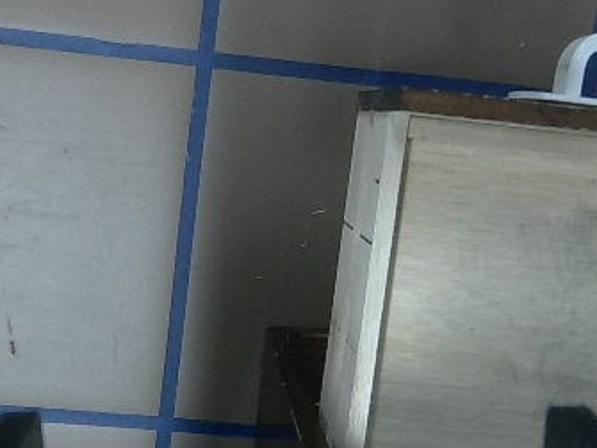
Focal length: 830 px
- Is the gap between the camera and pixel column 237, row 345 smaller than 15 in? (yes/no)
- no
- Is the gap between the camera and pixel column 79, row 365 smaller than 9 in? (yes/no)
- no
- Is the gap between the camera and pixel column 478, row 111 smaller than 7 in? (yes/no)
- no
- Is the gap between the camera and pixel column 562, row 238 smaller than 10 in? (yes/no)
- no
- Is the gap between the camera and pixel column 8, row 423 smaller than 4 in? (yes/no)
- no
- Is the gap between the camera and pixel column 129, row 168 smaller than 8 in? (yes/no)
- no
